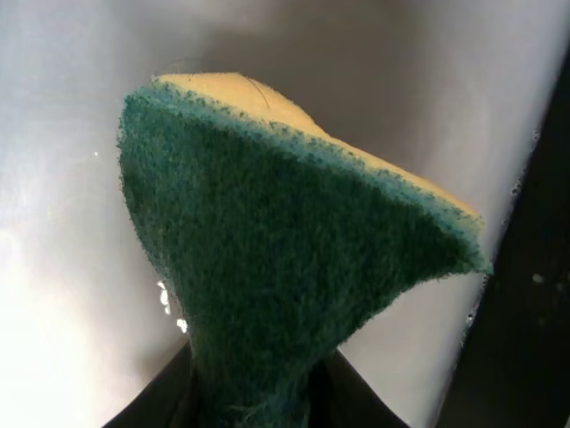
[request] The spot at pixel (124, 287) nearer to the lens than the spot at pixel (287, 159)?
[reply] No.
[request] What's the camera depth reading for the spot at pixel (61, 260) (cm)? Tell me briefly.
[reply] 11.7 centimeters, roughly.
[request] Compute the depth of the spot at pixel (139, 258) in camera coordinates. Measure in cm. Tell me briefly.
[reply] The depth is 11.9 centimeters.
[request] Distance of the spot at pixel (510, 52) from the lens (cm)? Tell me briefly.
[reply] The depth is 12.0 centimeters.
[request] Camera distance of the spot at pixel (320, 218) (cm)? Tell me briefly.
[reply] Approximately 6.2 centimeters.
[request] the depth at the spot at pixel (361, 295) (cm)? Tell me briefly.
[reply] About 6.5 centimeters from the camera.
